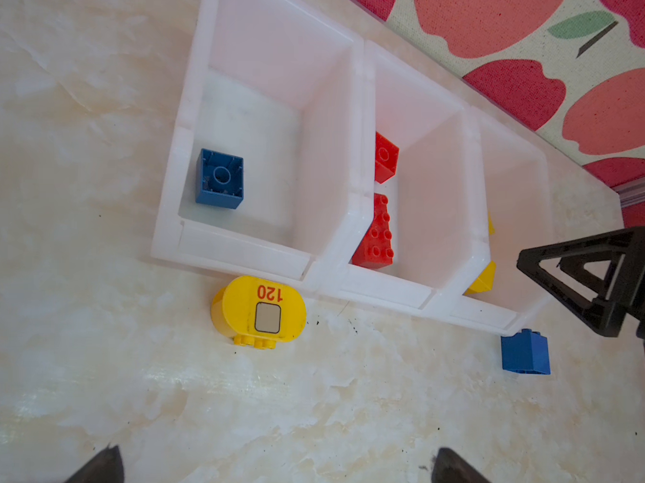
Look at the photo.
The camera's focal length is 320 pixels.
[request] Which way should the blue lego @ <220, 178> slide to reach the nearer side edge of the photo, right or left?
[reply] Left.
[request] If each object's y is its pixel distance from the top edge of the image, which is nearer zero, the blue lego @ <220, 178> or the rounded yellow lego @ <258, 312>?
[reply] The blue lego.
